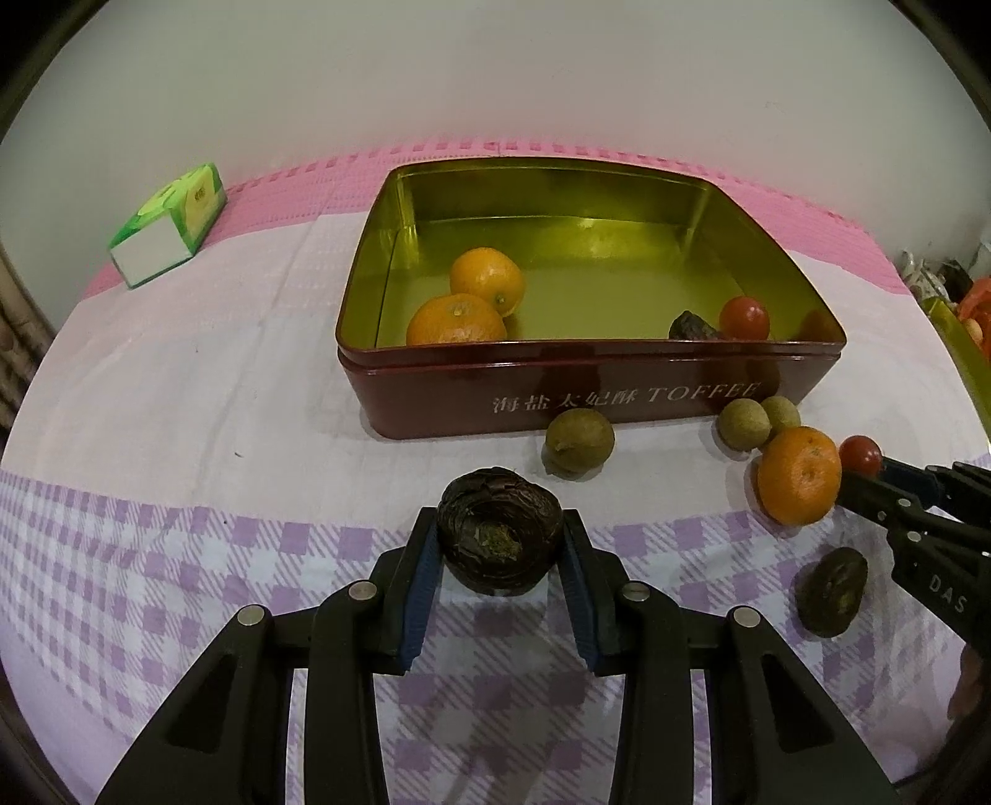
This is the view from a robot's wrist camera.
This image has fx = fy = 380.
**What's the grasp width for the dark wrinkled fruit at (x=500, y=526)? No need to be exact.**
36 millimetres

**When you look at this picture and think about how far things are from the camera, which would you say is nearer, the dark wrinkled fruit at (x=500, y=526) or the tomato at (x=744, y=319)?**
the dark wrinkled fruit

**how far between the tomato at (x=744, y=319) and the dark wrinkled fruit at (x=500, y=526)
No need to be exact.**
165 millimetres

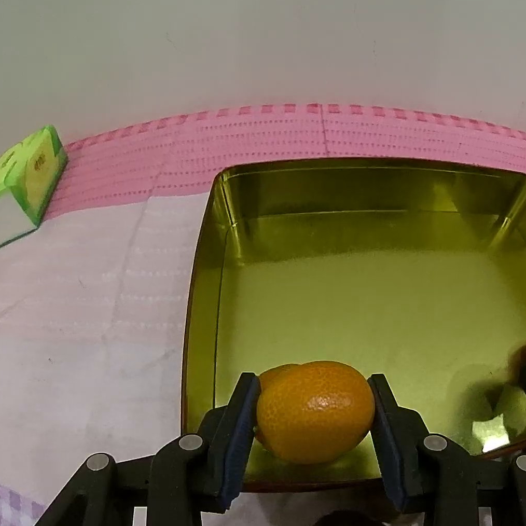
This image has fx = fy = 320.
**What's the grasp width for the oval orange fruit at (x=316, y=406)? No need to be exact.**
38 millimetres

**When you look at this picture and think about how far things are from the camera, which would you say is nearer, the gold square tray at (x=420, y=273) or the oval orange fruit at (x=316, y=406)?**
the oval orange fruit

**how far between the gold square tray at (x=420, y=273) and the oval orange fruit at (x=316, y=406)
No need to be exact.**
137 millimetres

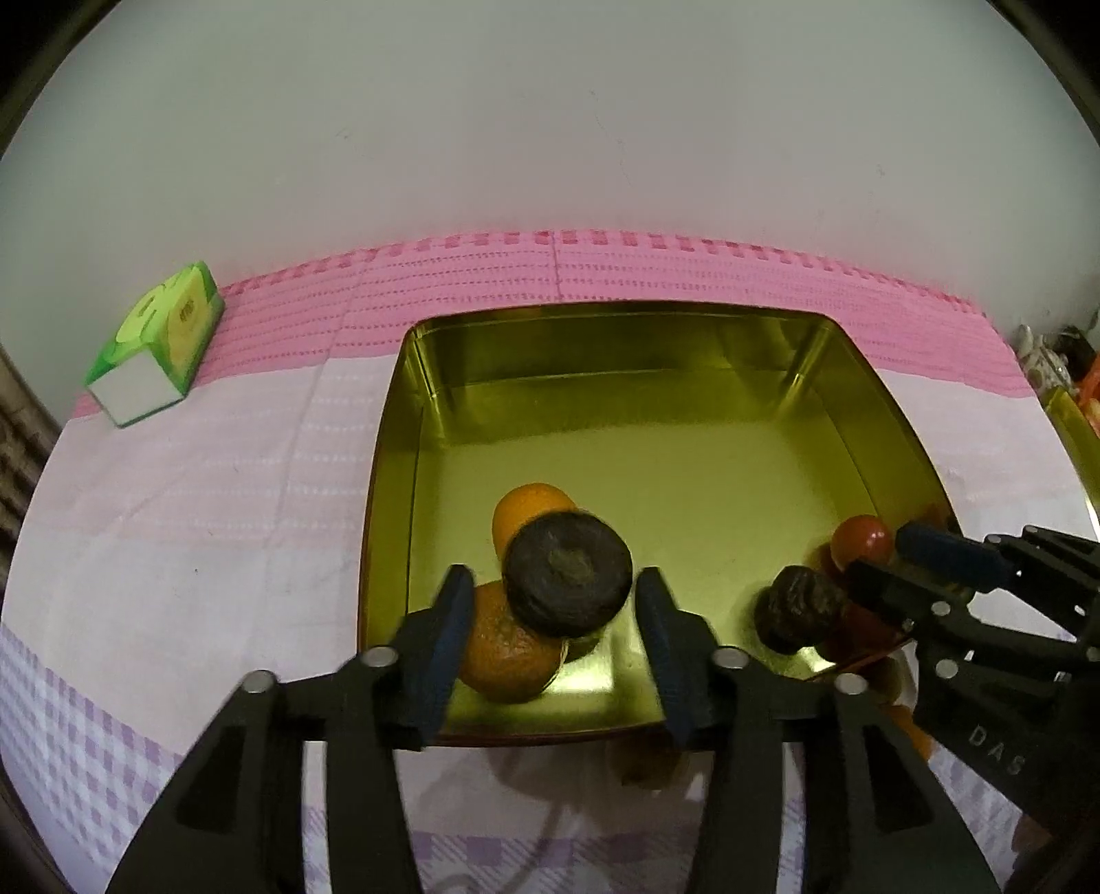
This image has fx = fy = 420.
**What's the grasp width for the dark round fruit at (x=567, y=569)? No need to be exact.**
35 millimetres

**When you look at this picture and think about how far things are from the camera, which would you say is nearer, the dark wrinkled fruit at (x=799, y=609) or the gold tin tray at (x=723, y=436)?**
the dark wrinkled fruit

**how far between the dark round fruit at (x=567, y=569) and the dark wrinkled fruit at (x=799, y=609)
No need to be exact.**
93 millimetres

